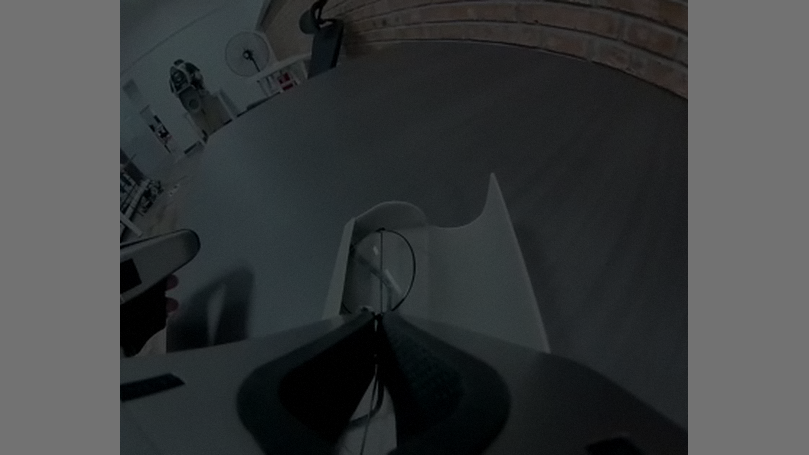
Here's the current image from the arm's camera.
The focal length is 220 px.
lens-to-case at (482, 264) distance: 0.136 m
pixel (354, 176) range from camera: 0.214 m
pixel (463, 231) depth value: 0.153 m
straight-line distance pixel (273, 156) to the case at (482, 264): 0.319 m
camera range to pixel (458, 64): 0.390 m
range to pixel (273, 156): 0.287 m
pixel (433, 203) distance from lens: 0.173 m
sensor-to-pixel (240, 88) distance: 2.977 m
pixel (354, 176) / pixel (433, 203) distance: 0.091 m
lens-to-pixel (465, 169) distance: 0.190 m
